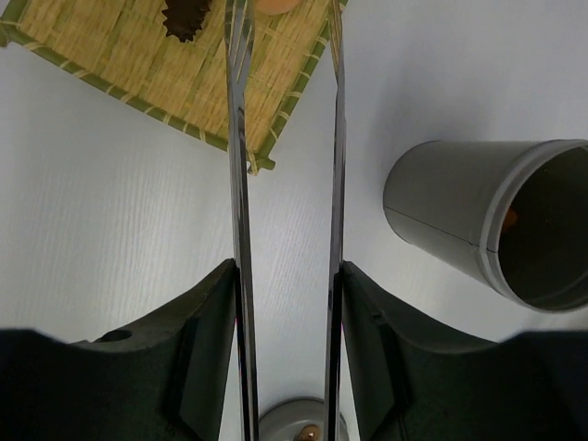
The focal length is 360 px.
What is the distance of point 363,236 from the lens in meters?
0.35

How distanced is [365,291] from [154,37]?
27.2 cm

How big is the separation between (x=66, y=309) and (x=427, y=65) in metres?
0.39

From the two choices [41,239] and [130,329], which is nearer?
[130,329]

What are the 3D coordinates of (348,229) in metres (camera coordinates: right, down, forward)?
(0.052, 0.008, 0.345)

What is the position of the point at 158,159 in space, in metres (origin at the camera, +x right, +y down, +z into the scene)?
(-0.114, -0.051, 0.303)

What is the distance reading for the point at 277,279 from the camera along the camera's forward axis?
34.2 cm

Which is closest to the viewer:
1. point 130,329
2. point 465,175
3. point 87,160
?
point 130,329

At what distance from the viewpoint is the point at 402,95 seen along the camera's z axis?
328mm

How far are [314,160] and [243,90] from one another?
85 millimetres

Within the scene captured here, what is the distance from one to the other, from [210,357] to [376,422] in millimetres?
46

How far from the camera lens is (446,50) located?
327 mm

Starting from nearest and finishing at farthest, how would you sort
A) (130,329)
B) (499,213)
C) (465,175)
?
(130,329), (499,213), (465,175)

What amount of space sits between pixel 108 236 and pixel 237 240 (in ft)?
0.36

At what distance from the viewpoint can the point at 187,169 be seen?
30.8 cm

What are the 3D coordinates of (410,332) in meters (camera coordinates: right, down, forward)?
(0.025, 0.024, 0.078)

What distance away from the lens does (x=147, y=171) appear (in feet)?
0.99

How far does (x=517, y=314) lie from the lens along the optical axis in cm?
39.9

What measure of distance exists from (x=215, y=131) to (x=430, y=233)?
0.19m

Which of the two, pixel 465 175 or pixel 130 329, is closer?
pixel 130 329

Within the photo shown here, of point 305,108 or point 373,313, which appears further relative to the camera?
point 305,108

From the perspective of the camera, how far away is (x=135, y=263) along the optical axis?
317mm

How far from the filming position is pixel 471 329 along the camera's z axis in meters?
0.39
